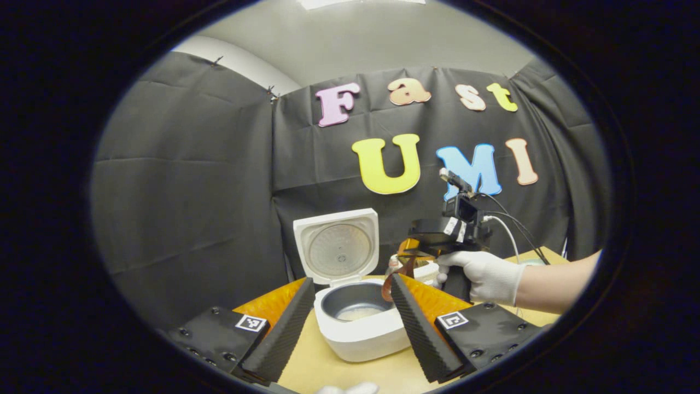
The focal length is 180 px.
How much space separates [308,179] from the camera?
98.2cm

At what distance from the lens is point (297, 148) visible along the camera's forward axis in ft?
3.278

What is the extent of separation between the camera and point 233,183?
740 mm

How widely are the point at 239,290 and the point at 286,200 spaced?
0.655m

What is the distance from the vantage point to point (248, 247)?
758mm

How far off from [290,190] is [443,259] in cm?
93.5

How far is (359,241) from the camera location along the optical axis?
1.811 ft

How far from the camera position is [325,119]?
968mm

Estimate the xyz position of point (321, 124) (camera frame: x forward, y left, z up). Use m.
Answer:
(0.976, 0.179, 0.524)

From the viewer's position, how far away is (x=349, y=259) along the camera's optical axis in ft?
1.849

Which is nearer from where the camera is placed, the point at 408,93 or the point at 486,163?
the point at 486,163

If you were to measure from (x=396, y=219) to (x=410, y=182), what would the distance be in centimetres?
23.3

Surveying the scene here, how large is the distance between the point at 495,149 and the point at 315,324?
1.303m

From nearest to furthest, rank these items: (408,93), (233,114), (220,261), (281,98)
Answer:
(220,261), (233,114), (408,93), (281,98)

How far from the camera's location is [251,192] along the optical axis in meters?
0.843

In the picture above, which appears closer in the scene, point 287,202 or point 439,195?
point 439,195

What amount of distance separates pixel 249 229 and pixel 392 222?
0.755 m

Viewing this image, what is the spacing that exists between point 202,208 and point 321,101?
98.9 centimetres

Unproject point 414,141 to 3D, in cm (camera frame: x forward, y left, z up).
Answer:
(85.1, -34.1, 35.5)

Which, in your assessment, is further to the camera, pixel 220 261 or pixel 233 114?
pixel 233 114

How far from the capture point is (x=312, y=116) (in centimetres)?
98.4

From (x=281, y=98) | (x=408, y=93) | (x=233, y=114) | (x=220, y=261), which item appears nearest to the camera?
(x=220, y=261)

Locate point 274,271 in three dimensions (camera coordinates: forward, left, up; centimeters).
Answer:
(86.8, 44.5, -47.1)
